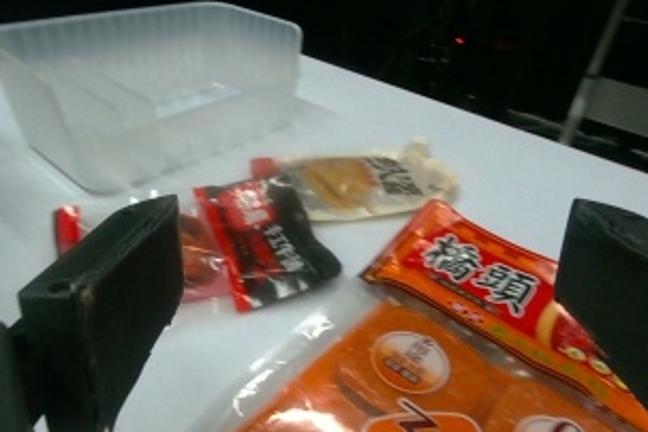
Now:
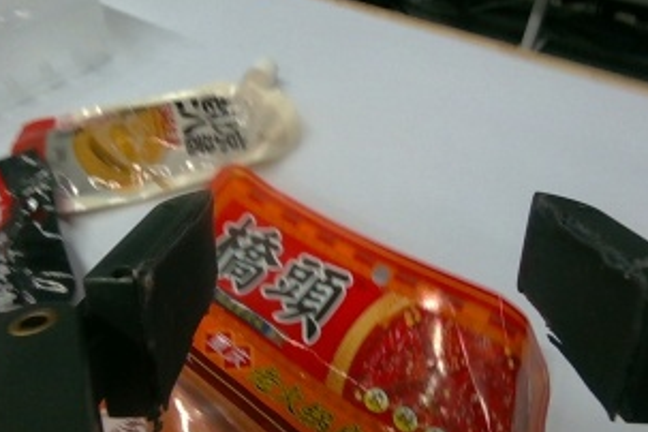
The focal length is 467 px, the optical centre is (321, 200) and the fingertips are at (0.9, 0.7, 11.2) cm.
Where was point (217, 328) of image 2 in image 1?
[452, 299]
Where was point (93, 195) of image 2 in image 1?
[322, 211]
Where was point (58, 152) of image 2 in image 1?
[294, 180]
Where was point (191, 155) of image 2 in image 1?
[388, 193]
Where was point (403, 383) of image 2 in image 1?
[591, 346]
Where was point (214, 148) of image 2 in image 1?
[401, 191]
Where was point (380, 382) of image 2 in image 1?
[575, 343]
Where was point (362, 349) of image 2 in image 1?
[556, 324]
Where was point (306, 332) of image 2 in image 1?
[513, 310]
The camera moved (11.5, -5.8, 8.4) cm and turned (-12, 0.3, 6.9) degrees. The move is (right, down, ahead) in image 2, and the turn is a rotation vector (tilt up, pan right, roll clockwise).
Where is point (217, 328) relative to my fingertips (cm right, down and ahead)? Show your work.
Match in image 1: (452, 299)
Lens distortion: small
Corrected for the turn = (452, 299) rotated by (12, -0.3, -6.9) degrees = (452, 184)
Parallax in x = 452 - 217 = 235 px
Pixels from centre = 452 - 321 = 131 px
Depth = (focal length * move right - pixels from centre * move ahead) / parallax = (467 * 11.5 - 131 * 8.4) / 235 = (5370.5 - 1100.4) / 235 = 4270.1 / 235 = 18.2 cm
Right of the camera = (x - centre x) * depth / focal length = (217 - 321) * 18.2 / 467 = -4.1 cm
Down from the camera = (y - centre y) * depth / focal length = (328 - 200) * 18.2 / 467 = 5.0 cm
Offset = (right, down, depth) - fingertips = (-4.1, 5.0, 18.2) - (0.9, 0.7, 11.2) = (-5.0, 4.3, 7.0) cm
Between the fingers? no
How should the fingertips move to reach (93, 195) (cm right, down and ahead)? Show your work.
Match in image 1: (322, 211)
Lens distortion: small
Corrected for the turn = (322, 211) rotated by (12, -0.3, -6.9) degrees = (315, 112)
Parallax in x = 315 - 93 = 222 px
Pixels from centre = 315 - 321 = -6 px
Depth = (focal length * move right - pixels from centre * move ahead) / parallax = (467 * 11.5 - (-6) * 8.4) / 222 = (5370.5 - (-50.4)) / 222 = 5420.9 / 222 = 24.4 cm
Right of the camera = (x - centre x) * depth / focal length = (93 - 321) * 24.4 / 467 = -11.9 cm
Down from the camera = (y - centre y) * depth / focal length = (195 - 200) * 24.4 / 467 = -0.3 cm
Offset = (right, down, depth) - fingertips = (-11.9, -0.3, 24.4) - (0.9, 0.7, 11.2) = (-12.8, -1.0, 13.2) cm
Between the fingers? no
